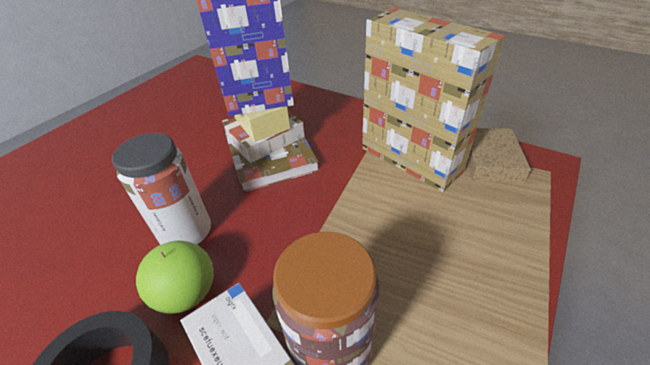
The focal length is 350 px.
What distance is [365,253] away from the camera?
0.270 meters

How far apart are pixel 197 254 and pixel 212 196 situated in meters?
0.163

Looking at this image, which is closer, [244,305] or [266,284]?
[244,305]

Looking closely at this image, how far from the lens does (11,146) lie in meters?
1.940

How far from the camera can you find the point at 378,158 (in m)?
0.572

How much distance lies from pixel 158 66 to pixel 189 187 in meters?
2.570

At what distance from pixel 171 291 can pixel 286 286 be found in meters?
0.167

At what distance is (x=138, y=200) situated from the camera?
1.280ft

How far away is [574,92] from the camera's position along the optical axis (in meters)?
2.056

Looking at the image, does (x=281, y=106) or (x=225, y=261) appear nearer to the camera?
(x=225, y=261)

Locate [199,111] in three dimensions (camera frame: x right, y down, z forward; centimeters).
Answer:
(-25.4, -14.5, 71.0)

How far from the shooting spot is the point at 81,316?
0.401 m

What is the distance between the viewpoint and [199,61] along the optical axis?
0.878 m

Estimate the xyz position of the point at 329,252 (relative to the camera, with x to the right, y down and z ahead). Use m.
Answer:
(0.004, 0.055, 0.273)

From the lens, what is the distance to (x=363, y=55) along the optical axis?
255.3 centimetres

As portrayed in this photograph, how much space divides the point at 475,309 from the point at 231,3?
0.451m

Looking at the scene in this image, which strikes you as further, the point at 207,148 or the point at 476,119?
the point at 207,148
